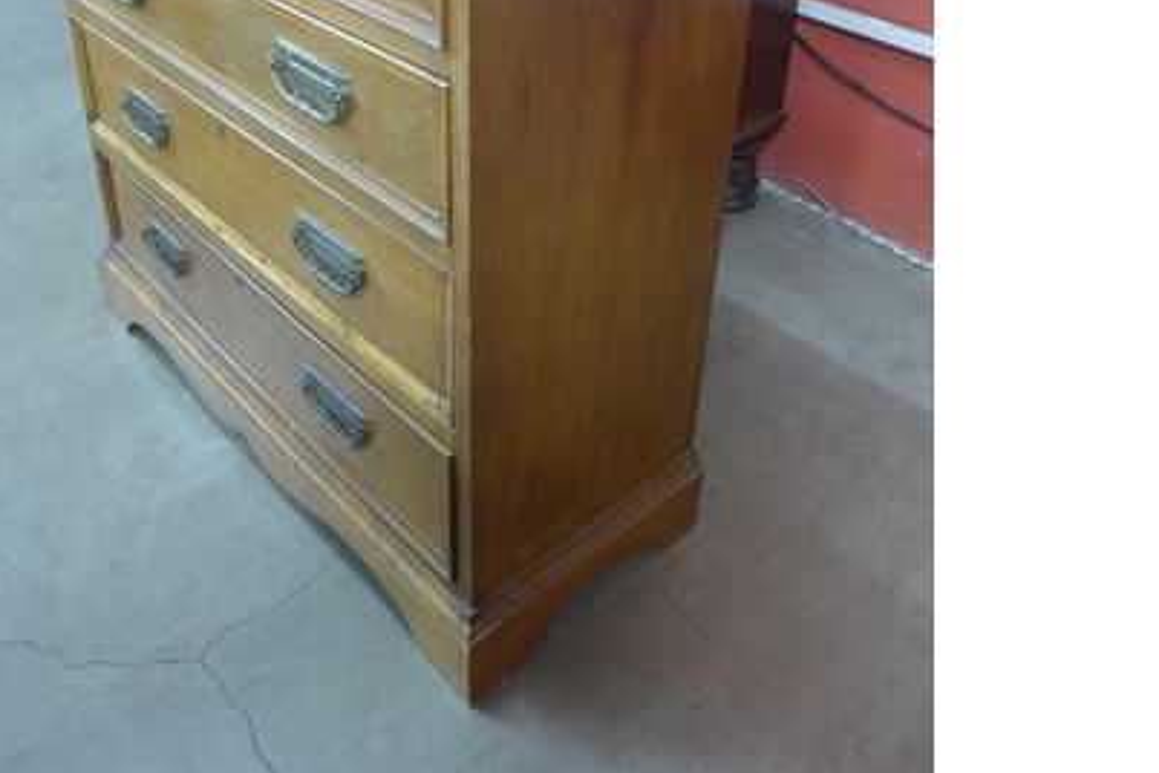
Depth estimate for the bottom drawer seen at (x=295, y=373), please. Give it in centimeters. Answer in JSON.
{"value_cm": 186.2}
